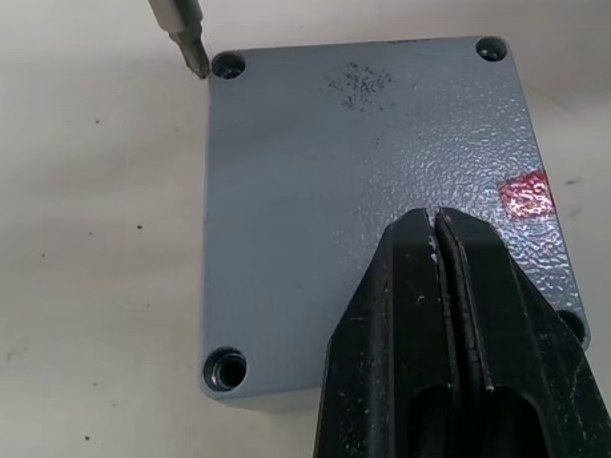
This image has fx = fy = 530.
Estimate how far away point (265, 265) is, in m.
0.099
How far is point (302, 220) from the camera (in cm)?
10.2
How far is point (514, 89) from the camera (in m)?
0.119
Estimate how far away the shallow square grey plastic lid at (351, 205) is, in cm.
10.8
